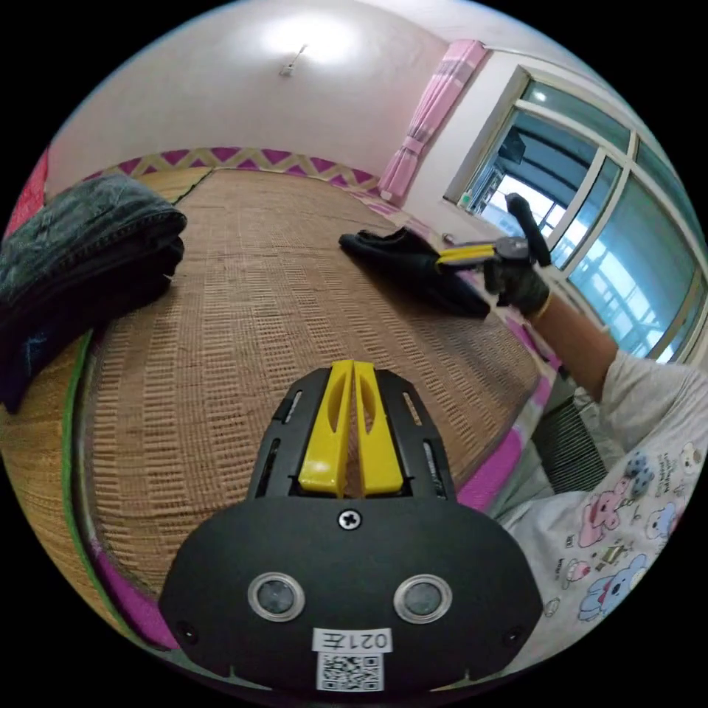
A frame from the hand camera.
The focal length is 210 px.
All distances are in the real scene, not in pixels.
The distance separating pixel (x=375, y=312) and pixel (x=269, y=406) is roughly 233 mm.
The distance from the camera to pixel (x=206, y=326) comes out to 212 mm.
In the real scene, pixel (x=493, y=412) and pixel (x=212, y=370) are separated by 412 mm, point to point.
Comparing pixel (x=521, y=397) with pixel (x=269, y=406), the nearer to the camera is pixel (x=269, y=406).
